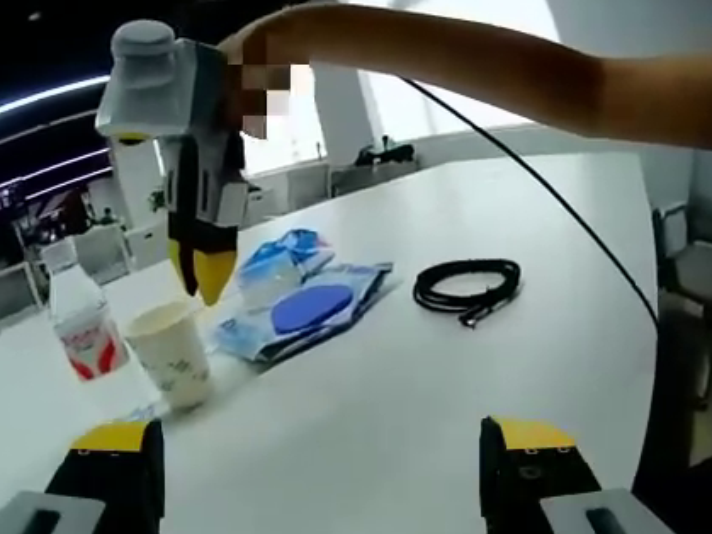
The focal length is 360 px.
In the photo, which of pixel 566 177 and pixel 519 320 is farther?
pixel 566 177

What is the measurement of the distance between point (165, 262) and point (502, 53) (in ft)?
3.385

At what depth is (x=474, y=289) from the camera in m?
0.410

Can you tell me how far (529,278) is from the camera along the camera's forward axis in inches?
15.80

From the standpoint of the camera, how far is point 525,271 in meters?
0.424

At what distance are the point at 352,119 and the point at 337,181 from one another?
74.4 centimetres

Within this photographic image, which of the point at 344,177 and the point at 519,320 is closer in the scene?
the point at 519,320

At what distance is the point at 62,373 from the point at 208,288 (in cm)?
37.9

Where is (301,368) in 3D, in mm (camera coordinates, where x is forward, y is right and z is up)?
(331, -51, -97)

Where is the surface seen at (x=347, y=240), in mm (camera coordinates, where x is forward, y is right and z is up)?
(757, -18, 55)

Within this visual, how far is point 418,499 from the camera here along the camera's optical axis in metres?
0.171

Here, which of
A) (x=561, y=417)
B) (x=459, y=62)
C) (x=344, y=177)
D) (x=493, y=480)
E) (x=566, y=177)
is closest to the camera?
(x=493, y=480)

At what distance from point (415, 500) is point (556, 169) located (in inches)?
49.85

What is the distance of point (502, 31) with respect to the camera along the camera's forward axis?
0.712 feet

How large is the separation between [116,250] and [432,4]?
10.924 ft

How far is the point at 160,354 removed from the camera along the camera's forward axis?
26.5 cm

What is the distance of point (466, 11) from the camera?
2.066 meters

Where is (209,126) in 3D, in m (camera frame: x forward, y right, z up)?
(0.189, -0.086, 0.083)

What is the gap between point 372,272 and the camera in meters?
0.477

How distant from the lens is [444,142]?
2707 mm

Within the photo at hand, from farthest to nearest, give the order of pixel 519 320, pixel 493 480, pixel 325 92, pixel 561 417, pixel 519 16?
pixel 325 92
pixel 519 16
pixel 519 320
pixel 561 417
pixel 493 480

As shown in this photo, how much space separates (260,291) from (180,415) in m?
0.266

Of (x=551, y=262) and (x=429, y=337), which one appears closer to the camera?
(x=429, y=337)
